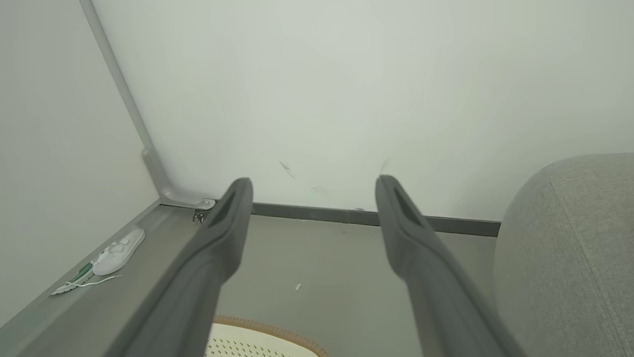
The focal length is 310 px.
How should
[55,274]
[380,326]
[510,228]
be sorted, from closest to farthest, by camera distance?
[510,228]
[380,326]
[55,274]

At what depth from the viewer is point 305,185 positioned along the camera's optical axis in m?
0.818

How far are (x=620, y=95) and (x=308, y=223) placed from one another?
0.673 meters

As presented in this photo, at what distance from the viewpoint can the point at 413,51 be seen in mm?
569

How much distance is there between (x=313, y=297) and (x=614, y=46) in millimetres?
673

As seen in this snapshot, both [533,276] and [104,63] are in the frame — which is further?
[104,63]

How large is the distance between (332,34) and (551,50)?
364 mm

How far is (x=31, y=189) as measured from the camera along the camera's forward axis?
2.039 ft

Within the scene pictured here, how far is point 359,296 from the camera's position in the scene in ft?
2.127

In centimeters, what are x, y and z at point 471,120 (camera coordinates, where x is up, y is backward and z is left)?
(11.1, -60.5, -29.4)

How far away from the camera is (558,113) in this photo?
554 millimetres

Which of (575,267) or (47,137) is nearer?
(575,267)

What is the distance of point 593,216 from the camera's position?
1.025ft

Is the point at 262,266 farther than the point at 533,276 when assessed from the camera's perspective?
Yes

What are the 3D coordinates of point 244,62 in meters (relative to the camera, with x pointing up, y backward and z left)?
(0.260, -0.680, 0.162)

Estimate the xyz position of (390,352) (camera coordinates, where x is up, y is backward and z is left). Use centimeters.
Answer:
(-30.1, -54.4, -12.6)

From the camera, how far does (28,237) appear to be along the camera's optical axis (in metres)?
0.622

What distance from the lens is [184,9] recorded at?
652 millimetres

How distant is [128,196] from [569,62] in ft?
3.375

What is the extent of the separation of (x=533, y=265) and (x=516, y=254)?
0.174ft

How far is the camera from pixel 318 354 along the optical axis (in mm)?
417

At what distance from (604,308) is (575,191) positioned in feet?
0.495

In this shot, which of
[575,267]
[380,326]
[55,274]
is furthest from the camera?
[55,274]
